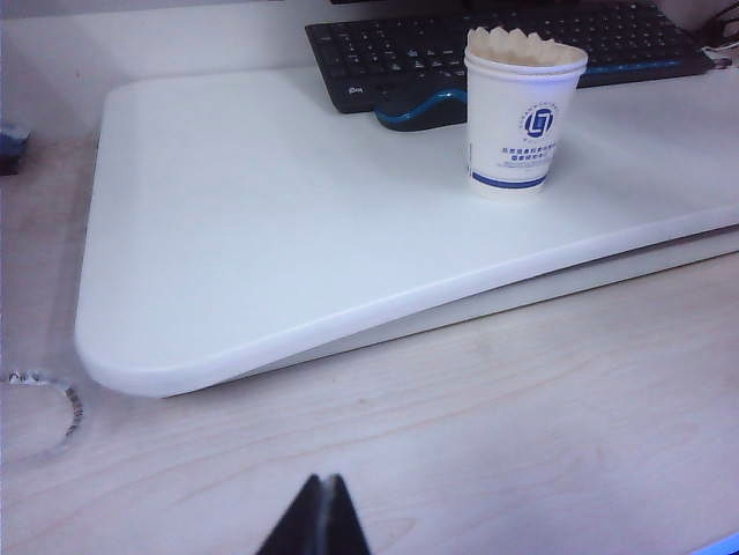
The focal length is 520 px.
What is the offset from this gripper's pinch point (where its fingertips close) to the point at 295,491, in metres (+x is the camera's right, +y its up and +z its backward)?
(-0.030, -0.060, -0.148)

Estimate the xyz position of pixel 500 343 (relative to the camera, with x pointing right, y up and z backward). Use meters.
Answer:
(0.074, -0.040, -0.322)

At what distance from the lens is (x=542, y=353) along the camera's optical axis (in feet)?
1.039

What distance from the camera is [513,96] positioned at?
30.4 cm

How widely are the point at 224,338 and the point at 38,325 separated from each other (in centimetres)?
16.5

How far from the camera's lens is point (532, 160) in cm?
33.4

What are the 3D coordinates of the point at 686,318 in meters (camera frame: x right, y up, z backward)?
(0.200, -0.026, -0.343)

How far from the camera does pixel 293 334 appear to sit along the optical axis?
9.89 inches

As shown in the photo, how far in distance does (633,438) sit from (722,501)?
0.147ft

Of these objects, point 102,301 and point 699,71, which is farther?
point 699,71

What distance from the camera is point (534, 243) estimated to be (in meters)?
0.313

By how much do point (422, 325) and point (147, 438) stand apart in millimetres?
160

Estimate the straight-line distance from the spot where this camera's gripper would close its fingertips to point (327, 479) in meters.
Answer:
0.164

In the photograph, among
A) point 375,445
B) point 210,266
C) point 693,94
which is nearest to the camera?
point 375,445

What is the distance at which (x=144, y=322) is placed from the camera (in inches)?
9.95

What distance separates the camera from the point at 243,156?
16.01 inches

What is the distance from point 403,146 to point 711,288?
0.248 metres

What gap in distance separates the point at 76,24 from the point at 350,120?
0.306 m

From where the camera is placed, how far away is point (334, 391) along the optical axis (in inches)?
11.45

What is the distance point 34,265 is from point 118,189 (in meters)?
0.091

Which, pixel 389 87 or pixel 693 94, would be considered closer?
pixel 389 87

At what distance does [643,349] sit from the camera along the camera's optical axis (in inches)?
12.59

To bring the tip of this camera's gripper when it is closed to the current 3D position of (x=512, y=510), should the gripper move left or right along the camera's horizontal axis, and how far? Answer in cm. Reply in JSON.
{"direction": "right", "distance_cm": 6.9}

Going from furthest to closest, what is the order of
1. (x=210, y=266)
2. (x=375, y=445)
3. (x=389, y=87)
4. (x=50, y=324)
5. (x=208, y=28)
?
(x=208, y=28) → (x=389, y=87) → (x=50, y=324) → (x=210, y=266) → (x=375, y=445)

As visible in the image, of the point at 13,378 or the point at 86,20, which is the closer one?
the point at 13,378

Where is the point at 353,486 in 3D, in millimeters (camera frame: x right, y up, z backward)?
(-12, -97, -246)

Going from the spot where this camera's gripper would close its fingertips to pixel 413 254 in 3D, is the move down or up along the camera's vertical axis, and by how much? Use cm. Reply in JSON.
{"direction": "up", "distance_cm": 5.2}
